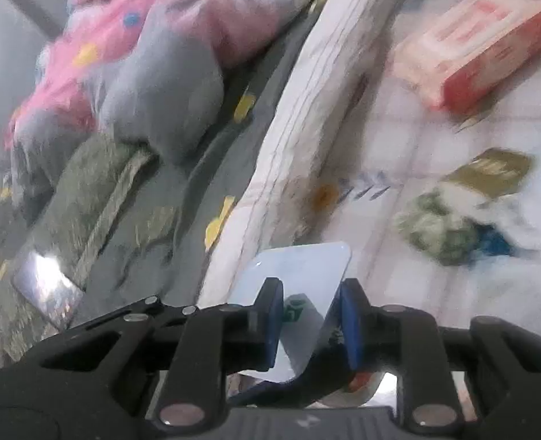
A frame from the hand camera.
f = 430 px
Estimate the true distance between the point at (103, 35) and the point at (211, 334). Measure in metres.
1.302 metres.
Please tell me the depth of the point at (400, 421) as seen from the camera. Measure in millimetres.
58 millimetres.
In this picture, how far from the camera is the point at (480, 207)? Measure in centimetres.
30.2 centimetres.
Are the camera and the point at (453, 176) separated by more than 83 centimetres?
No.
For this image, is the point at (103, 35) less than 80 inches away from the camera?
Yes.
